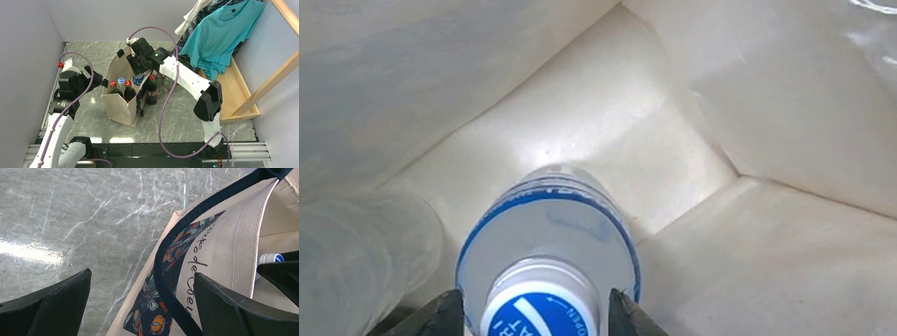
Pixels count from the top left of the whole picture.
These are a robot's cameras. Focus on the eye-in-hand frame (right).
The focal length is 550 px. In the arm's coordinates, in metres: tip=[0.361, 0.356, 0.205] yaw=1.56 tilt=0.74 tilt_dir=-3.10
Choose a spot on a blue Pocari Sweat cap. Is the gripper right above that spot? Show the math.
Blue Pocari Sweat cap: at (538, 325)
Going straight down, the gripper lands at: (533, 303)
Gap right in the image ≈ 0.003 m
Gap up in the image ≈ 0.000 m
Image right, in the arm's axes = (cos(yaw), sin(yaw)) = (cos(1.56), sin(1.56)) = (0.011, 1.000)
Image up, in the arm's axes = (-sin(yaw), cos(yaw)) = (-1.000, 0.011)
Move = gap right × image right + gap up × image up = 0.003 × (0.011, 1.000) + 0.000 × (-1.000, 0.011) = (0.000, 0.003) m
New position = tip + move = (0.361, 0.356) + (0.000, 0.003) = (0.361, 0.359) m
Distance to move = √(0.000² + 0.003²) = 0.003 m
Lined up (within 0.02 m)? 0.003 < 0.02, so yes
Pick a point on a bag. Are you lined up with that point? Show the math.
Bag: at (376, 46)
Going straight down, the gripper lands at: (533, 303)
Gap right in the image ≈ -0.055 m
Gap up in the image ≈ 0.077 m
Image right, in the arm's axes = (cos(yaw), sin(yaw)) = (cos(1.56), sin(1.56)) = (0.011, 1.000)
Image up, in the arm's axes = (-sin(yaw), cos(yaw)) = (-1.000, 0.011)
Move = gap right × image right + gap up × image up = -0.055 × (0.011, 1.000) + 0.077 × (-1.000, 0.011) = (-0.078, -0.054) m
New position = tip + move = (0.361, 0.356) + (-0.078, -0.054) = (0.283, 0.302) m
Distance to move = √((-0.078)² + (-0.054)²) = 0.095 m
Lined up (within 0.02 m)? 0.095 ≥ 0.02, so no
